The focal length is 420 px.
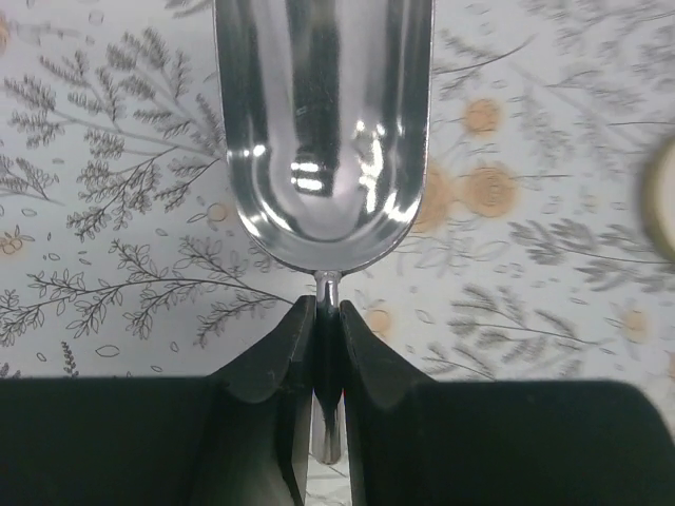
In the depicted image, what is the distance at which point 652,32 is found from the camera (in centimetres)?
22.5

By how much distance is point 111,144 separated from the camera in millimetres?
195

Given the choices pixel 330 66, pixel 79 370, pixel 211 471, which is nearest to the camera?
pixel 211 471

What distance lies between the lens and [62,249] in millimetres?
191

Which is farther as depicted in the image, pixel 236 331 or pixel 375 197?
pixel 236 331

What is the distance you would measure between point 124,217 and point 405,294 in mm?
140

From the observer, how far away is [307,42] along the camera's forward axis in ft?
0.44

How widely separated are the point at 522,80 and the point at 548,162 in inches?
1.80

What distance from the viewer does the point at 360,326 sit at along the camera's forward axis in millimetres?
112

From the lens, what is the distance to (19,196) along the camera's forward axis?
7.50 inches

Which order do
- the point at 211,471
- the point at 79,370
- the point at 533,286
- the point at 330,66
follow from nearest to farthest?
the point at 211,471 < the point at 330,66 < the point at 79,370 < the point at 533,286

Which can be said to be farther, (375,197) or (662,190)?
(662,190)

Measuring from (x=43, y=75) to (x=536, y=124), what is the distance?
246 mm

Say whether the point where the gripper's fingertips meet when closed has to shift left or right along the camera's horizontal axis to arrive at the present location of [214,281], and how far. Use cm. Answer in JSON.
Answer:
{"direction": "left", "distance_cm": 5.3}

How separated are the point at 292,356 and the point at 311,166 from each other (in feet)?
0.25

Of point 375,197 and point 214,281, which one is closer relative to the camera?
point 375,197

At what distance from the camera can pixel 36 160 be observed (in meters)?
0.19

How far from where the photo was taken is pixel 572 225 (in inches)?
8.51

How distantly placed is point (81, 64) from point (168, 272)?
0.354 ft

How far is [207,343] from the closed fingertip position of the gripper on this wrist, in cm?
7.7

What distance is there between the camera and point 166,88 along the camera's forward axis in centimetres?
19.9

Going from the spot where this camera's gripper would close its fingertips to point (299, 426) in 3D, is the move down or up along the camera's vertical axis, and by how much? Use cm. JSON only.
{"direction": "down", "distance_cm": 1.8}

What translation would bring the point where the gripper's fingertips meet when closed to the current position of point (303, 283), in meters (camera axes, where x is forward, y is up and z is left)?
(0.052, 0.005, 0.011)

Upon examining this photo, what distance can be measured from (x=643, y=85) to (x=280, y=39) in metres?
0.21

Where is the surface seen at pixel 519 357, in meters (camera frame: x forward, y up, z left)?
(0.210, -0.052, -0.097)

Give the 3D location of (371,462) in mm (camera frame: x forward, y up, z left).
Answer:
(61, -30, -6)

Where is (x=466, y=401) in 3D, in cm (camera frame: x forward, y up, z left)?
(3.3, -1.2, -1.1)
